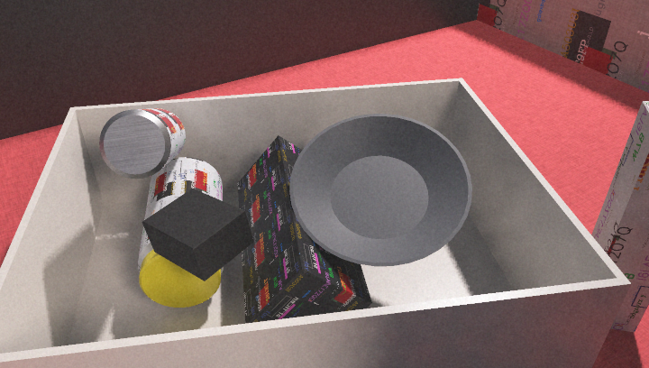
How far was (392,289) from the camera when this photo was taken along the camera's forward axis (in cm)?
50.5

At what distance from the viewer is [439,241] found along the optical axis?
16.63 inches

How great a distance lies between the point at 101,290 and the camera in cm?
50.3

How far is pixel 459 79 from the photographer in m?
0.587

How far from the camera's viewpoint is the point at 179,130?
0.504 metres

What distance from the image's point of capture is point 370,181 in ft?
1.560

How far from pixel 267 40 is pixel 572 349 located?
24.85 inches

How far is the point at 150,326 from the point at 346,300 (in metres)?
0.177

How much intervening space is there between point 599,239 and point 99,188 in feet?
1.595

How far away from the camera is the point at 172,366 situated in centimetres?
32.9

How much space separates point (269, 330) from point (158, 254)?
0.527 feet

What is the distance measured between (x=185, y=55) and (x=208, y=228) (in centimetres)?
46.1

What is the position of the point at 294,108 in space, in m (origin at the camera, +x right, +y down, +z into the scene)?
(-0.031, -0.078, 0.573)

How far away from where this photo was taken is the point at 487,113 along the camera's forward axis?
52.9cm

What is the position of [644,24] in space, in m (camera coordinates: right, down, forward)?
(0.457, -0.227, 0.797)

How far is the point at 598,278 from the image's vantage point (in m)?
0.376

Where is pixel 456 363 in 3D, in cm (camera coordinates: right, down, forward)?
(8.9, 12.0, 37.3)
